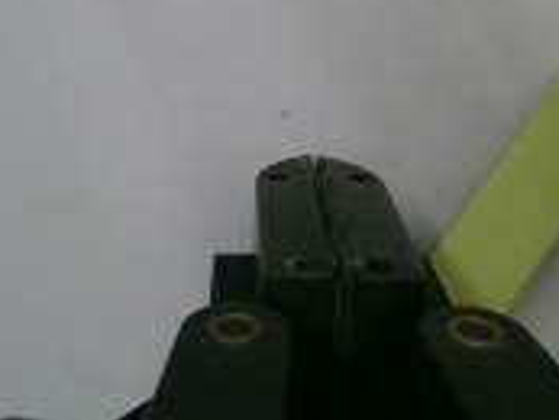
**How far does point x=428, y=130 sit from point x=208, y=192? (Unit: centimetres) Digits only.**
3.9

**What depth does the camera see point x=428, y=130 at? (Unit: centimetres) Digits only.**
12.0

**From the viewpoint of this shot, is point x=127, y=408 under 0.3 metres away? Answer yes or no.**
Yes.

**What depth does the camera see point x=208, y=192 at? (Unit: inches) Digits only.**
4.7

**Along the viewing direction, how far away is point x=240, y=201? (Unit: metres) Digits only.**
0.119

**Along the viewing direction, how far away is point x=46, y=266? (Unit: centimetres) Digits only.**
11.7

